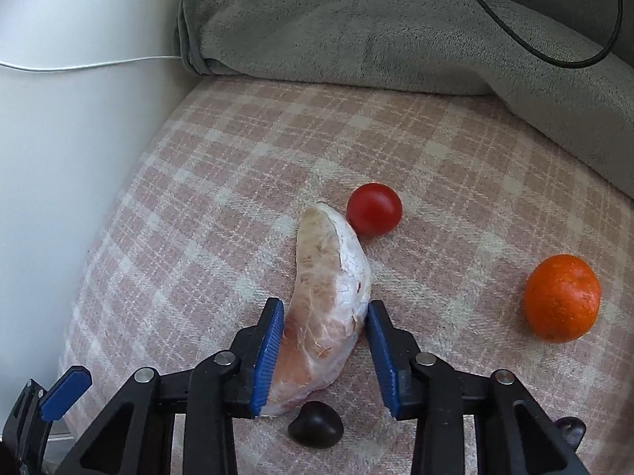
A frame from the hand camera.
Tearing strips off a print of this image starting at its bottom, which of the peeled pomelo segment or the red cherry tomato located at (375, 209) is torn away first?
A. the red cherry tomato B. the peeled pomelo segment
B.
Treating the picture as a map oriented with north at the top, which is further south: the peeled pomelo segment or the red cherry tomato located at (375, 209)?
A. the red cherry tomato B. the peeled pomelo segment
B.
